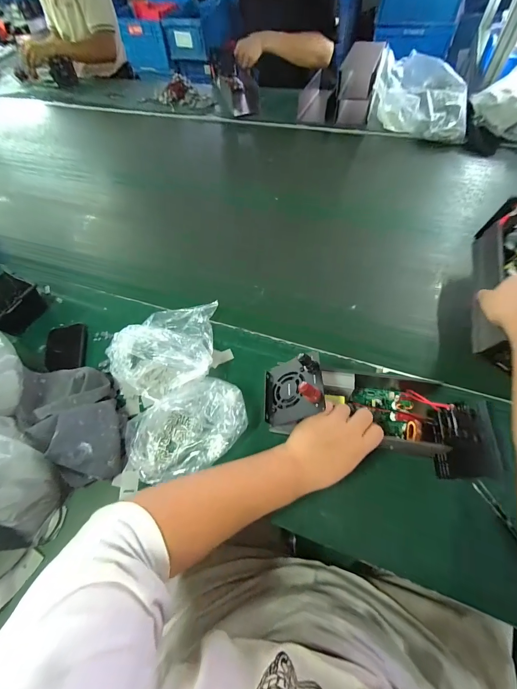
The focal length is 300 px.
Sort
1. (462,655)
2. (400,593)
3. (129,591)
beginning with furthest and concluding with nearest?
1. (400,593)
2. (462,655)
3. (129,591)

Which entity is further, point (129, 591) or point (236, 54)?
point (236, 54)

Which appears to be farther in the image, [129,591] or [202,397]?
[202,397]

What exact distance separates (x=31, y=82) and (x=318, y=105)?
1336 millimetres

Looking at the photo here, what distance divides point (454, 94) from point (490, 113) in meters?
0.115

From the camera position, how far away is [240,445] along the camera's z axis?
476 millimetres

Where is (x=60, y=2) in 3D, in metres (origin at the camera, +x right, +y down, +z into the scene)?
(-0.924, -1.591, 1.399)

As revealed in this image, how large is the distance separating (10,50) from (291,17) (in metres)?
1.825

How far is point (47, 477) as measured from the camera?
1.341 ft

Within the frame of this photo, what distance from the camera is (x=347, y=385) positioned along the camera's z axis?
441 millimetres

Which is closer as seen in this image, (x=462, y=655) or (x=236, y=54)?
(x=462, y=655)

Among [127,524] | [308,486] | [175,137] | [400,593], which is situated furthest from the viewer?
[175,137]

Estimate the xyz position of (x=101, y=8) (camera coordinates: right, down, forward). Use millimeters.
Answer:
(-725, -1547, 1386)

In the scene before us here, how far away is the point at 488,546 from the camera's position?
15.43 inches

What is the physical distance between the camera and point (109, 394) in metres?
0.522

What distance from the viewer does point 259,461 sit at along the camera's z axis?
14.55 inches

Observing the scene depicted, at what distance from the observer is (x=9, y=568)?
15.25 inches

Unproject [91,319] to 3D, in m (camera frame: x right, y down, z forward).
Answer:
(-0.367, -0.053, 0.648)

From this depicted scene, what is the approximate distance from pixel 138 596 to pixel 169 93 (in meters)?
1.562

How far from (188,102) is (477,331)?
1270 millimetres

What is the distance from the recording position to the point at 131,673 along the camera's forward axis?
207 mm

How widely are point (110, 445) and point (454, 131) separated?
117.7 cm

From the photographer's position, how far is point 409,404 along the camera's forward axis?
1.489 ft
